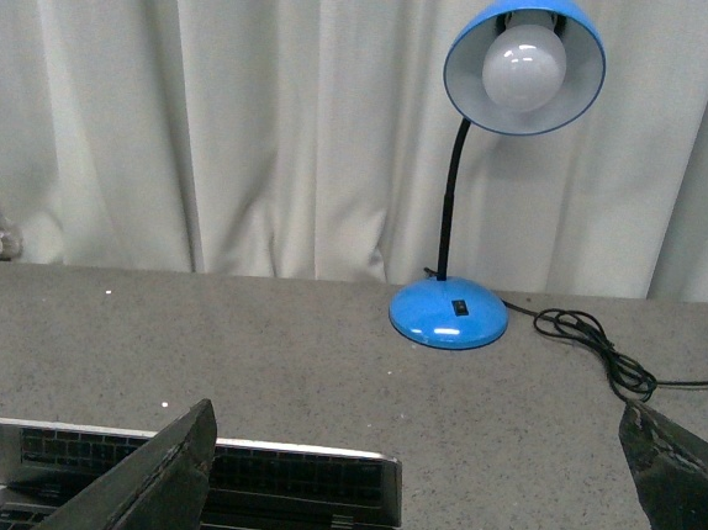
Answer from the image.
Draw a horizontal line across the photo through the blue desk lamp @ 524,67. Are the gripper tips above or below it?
Below.
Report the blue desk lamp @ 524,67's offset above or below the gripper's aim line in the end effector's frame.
Up: 0.040 meters.
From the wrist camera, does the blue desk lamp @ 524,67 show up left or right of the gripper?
Right.
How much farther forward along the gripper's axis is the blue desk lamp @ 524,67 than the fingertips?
0.323 meters.
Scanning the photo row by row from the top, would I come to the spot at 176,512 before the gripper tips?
No.
